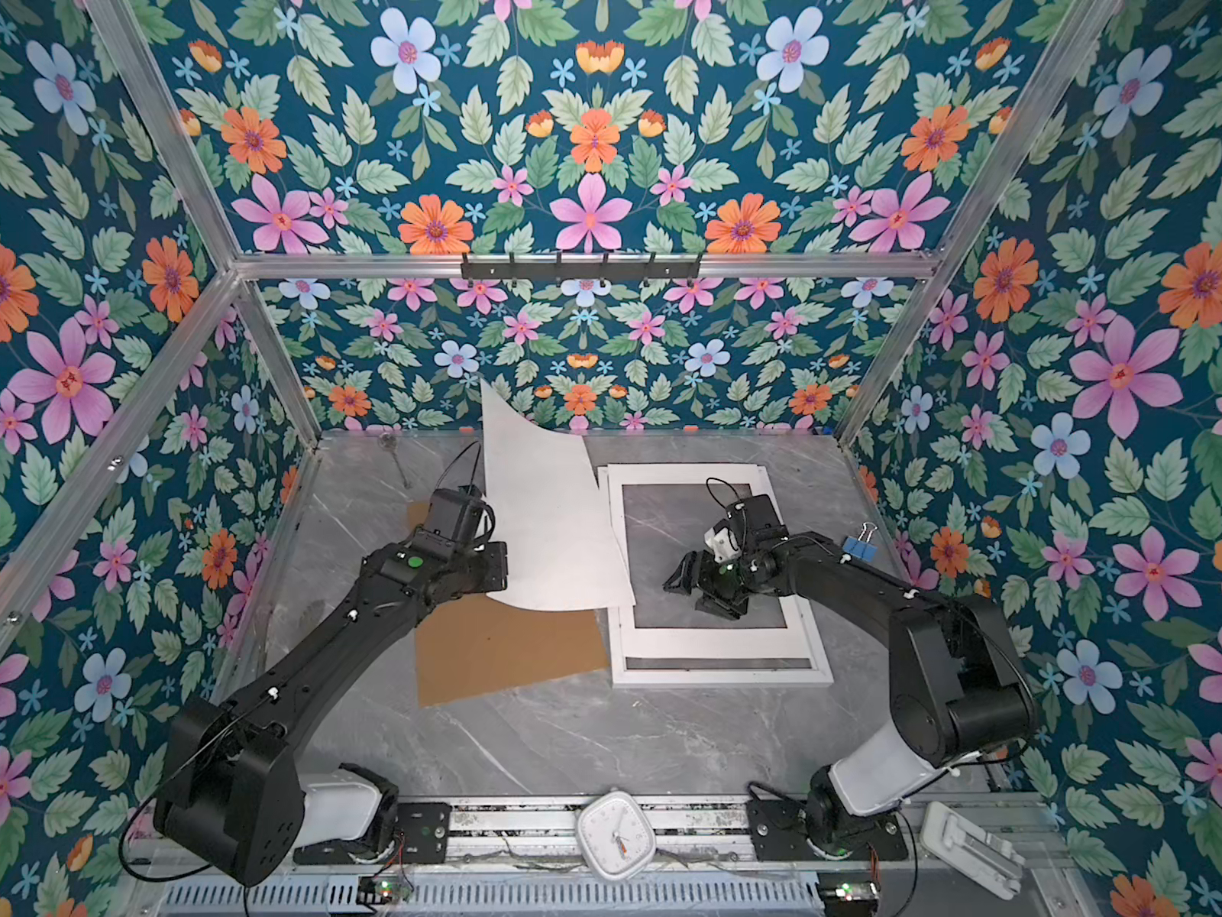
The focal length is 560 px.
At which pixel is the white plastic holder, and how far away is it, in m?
(990, 861), 0.712 m
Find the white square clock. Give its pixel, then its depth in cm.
(615, 834), 72.0 cm
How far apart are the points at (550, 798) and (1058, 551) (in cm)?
77.3
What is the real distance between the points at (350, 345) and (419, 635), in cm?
57.1
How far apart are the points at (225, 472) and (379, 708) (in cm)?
48.2
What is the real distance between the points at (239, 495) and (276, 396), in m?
0.230
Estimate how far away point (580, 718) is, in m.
0.854
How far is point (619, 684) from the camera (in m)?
0.865
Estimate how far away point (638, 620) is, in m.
0.940
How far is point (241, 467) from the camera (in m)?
1.021
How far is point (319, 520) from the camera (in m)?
1.091
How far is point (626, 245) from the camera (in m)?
0.933
